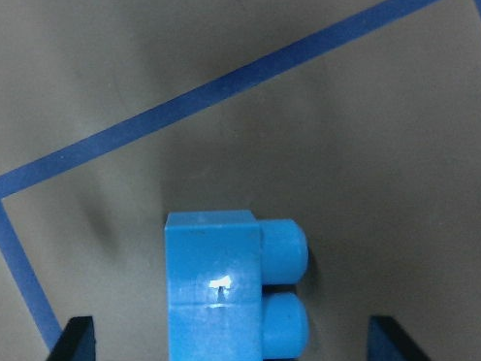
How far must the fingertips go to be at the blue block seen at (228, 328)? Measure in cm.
Estimated at 0.6 centimetres.
